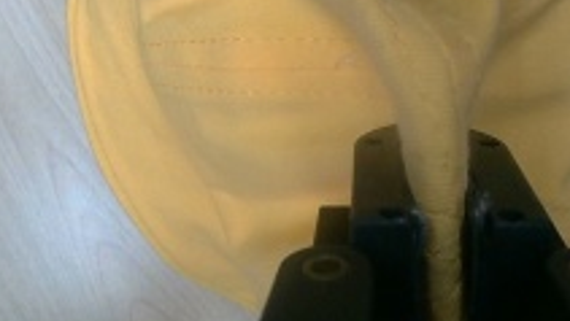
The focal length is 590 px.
checking depth order, the spot at (233, 319) or the spot at (449, 260) nearer the camera?

the spot at (449, 260)

what is distance of the spot at (82, 176) to the camera
Roughly is fine.

roughly 11 inches

Pick the farther one: the spot at (9, 254) or the spot at (547, 230).

the spot at (9, 254)

The spot at (82, 176) and the spot at (9, 254): distance? Roughly is fine.

roughly 2 inches

Is the spot at (12, 230) more distant from the camera than 17 inches?

nope

Could you estimate how far the spot at (428, 219) is from the camera? Roughly is fine.

roughly 3 inches

How far apart, point to point, are the spot at (12, 230) and the spot at (449, 260)? Roughly is fine.

roughly 9 inches

Measure the straight-line distance from the spot at (233, 319) to the spot at (428, 219). Roughly is fine.

roughly 8 inches

